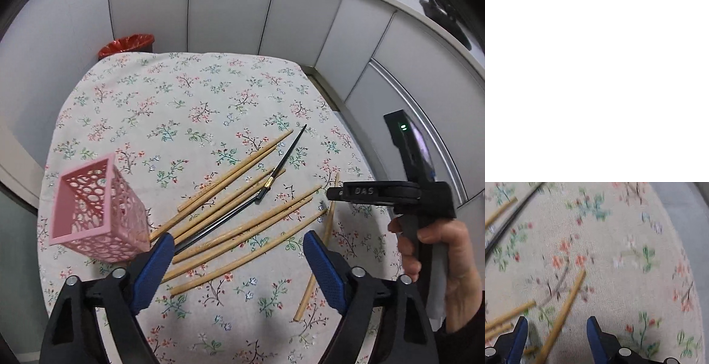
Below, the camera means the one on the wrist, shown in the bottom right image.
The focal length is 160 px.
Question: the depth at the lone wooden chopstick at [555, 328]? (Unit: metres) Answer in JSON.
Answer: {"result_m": 0.122}

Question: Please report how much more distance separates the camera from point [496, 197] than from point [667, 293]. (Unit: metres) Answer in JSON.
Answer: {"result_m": 0.030}

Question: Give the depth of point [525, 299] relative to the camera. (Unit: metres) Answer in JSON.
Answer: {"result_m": 0.130}

